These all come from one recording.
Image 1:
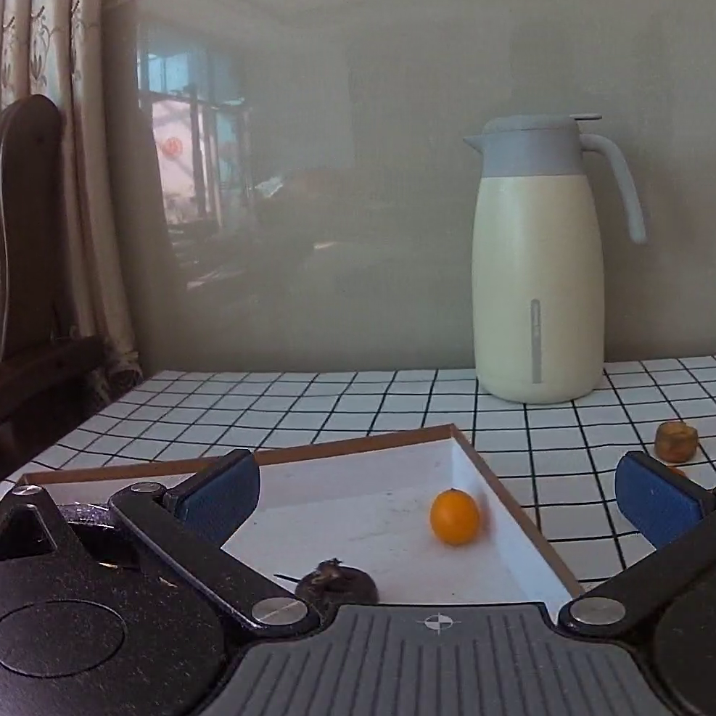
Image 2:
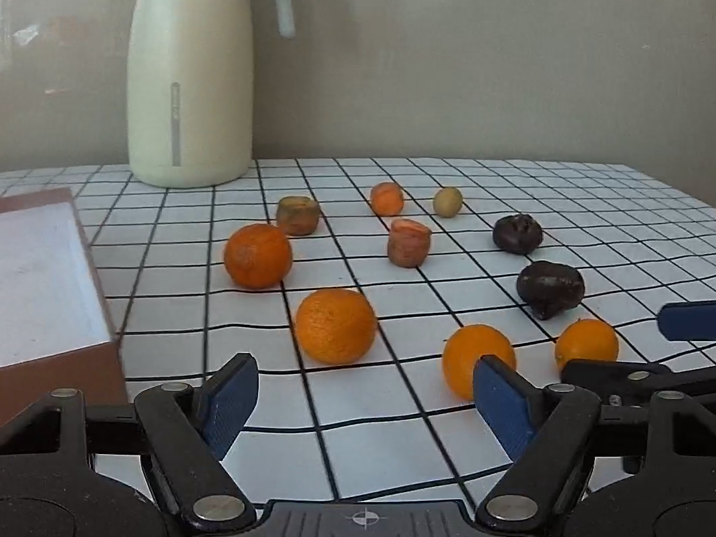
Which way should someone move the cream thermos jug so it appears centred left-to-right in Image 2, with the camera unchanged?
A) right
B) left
A) right
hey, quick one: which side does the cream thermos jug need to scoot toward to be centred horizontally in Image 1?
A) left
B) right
A) left
